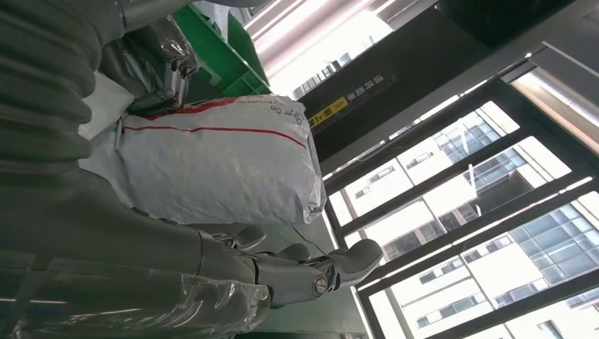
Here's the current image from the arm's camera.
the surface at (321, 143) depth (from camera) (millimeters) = 451
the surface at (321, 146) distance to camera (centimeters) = 45
